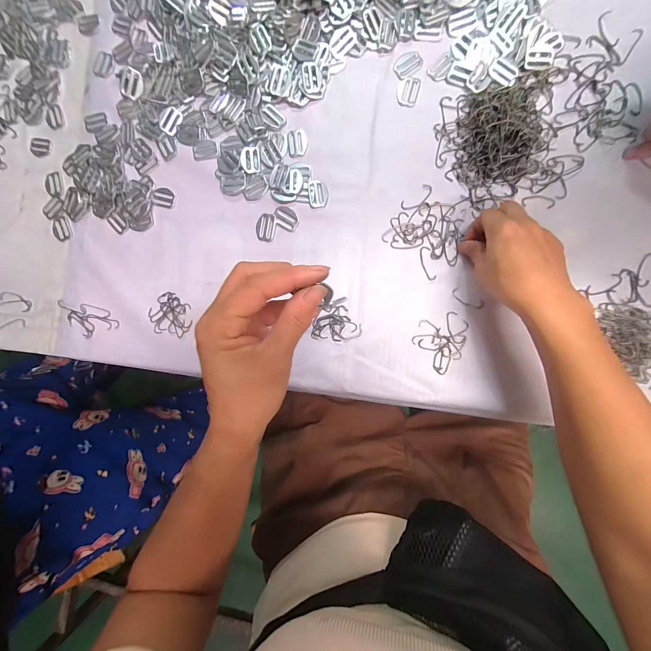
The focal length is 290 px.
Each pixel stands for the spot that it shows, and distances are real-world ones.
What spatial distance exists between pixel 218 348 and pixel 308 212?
0.239 m

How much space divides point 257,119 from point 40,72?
31.6 cm

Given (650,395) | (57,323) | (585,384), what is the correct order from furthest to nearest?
1. (57,323)
2. (650,395)
3. (585,384)

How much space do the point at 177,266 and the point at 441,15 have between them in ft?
1.415

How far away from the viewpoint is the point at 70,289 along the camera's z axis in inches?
15.27

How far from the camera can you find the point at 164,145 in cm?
37.2

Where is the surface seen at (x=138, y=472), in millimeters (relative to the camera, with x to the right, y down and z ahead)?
(-328, 257, 511)

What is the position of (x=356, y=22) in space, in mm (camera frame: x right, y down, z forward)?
(36, -356, 342)

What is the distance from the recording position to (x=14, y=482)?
422mm

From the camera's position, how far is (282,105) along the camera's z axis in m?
0.359

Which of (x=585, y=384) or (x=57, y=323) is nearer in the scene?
(x=585, y=384)

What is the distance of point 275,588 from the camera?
1.004 ft

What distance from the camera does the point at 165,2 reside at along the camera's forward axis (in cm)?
36.4

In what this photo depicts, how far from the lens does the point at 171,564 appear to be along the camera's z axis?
0.224 metres

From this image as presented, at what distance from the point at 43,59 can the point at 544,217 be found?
67.0 centimetres

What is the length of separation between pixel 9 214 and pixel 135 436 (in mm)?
390

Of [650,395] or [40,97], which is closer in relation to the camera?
[650,395]

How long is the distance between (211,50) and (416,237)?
33.8 cm

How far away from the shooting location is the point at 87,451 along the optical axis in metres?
0.480

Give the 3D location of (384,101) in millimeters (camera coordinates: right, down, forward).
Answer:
(71, -268, 348)

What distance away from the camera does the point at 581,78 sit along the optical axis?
0.320 m

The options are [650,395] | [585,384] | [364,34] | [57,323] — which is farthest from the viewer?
[57,323]

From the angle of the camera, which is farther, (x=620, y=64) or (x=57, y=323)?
(x=57, y=323)
